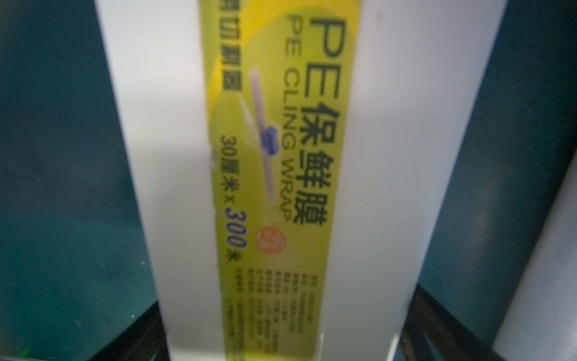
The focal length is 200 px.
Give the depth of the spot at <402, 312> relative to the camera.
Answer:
~2.6 in.
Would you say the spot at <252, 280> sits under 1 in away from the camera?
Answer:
No.
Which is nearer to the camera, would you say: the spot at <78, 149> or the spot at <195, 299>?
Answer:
The spot at <195, 299>.
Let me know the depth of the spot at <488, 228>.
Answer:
~6.0 in.
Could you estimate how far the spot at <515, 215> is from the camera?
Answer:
~5.8 in.
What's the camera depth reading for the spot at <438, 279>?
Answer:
~6.6 in.
